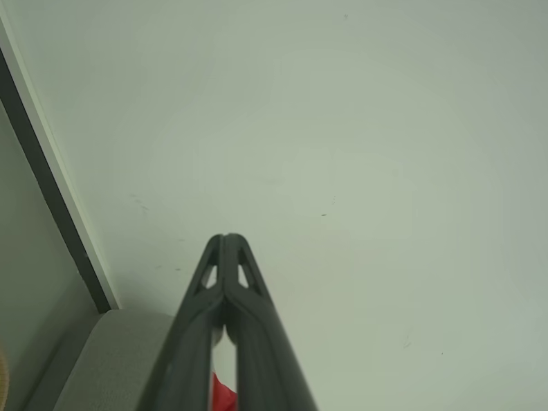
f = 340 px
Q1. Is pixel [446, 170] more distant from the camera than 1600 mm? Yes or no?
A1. No.

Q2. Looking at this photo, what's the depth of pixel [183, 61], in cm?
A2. 55.1

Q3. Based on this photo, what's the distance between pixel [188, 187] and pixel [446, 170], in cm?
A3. 46.8

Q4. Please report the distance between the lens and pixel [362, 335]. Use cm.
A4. 79.5

